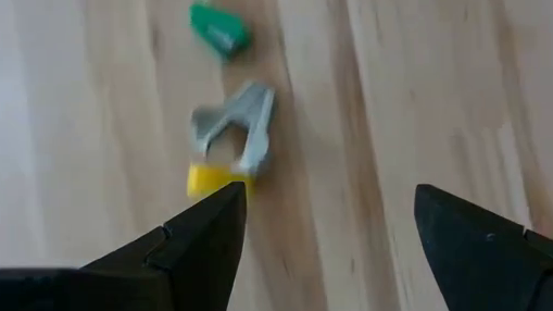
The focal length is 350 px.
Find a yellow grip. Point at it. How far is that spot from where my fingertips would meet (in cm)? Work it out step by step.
Where the fingertips would meet: pixel (331, 206), depth ≈ 11.0 cm
Yellow grip: pixel (208, 178), depth ≈ 20.1 cm
Ahead = object depth - fingertip depth = 20.1 - 11.0 = 9.1 cm
Right of the fingertips ≈ -6.2 cm
Down from the fingertips ≈ 0.1 cm
Distance = sqrt(ahead^2 + right^2 + down^2) = sqrt(9.1^2 + (-6.2)^2 + 0.1^2) = 11.0 cm
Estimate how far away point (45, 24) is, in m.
0.236
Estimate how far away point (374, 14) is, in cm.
22.5
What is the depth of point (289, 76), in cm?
22.6
